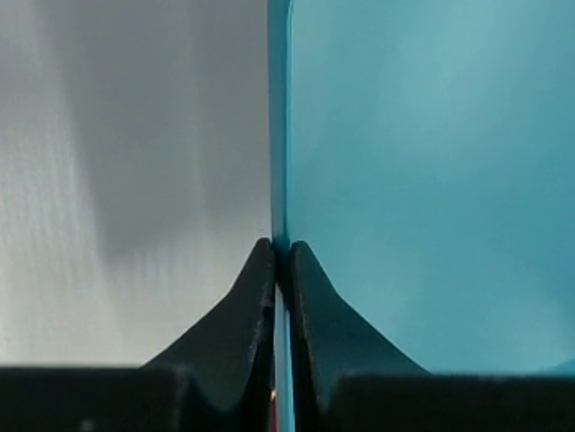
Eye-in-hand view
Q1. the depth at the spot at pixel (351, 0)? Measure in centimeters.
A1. around 12.9 centimeters

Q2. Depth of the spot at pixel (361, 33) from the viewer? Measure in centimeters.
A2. around 13.4 centimeters

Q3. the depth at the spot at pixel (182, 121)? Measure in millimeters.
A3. around 238 millimeters

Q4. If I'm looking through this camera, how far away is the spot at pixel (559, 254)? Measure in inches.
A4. around 7.9 inches

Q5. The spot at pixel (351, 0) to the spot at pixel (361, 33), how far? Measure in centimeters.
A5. around 0.8 centimeters

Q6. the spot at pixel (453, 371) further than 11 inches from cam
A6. no

